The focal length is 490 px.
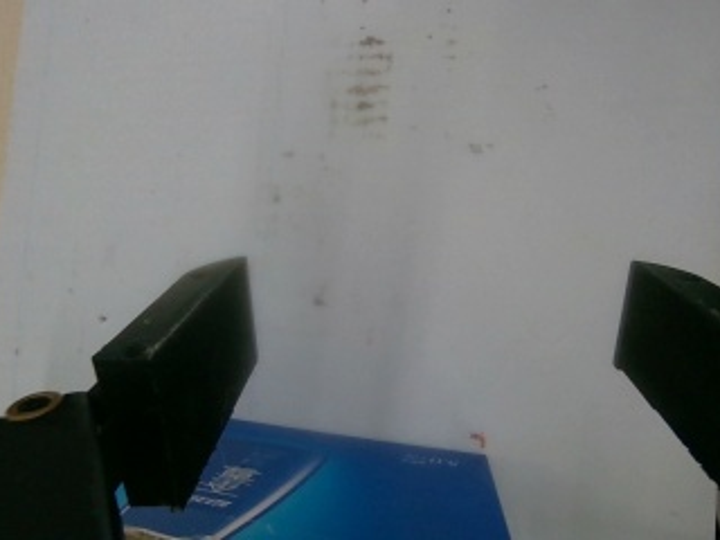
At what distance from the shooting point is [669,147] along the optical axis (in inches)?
11.76

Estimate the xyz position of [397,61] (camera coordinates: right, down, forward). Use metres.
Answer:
(0.025, -0.141, 0.330)

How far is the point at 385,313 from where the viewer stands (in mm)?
319

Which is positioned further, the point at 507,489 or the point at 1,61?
the point at 1,61

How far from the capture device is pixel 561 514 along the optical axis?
294 mm

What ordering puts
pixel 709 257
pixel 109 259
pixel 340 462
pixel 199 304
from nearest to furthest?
1. pixel 199 304
2. pixel 340 462
3. pixel 709 257
4. pixel 109 259

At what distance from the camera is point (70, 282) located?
35.7 cm

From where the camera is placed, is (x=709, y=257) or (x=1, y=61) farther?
(x=1, y=61)

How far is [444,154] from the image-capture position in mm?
320

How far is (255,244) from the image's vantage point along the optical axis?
1.105 ft

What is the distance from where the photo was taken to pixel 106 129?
360 mm

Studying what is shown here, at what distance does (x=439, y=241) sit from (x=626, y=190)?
123mm

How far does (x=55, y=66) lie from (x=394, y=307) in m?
0.307

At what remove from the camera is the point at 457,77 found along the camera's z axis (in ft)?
1.059

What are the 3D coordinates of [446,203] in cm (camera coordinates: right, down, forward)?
(5.7, -4.3, 31.8)

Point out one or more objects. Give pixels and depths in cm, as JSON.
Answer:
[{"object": "stained sheet", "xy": [365, 95], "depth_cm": 33.2}]

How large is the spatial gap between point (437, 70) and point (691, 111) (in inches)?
6.49

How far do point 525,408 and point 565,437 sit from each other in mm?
30
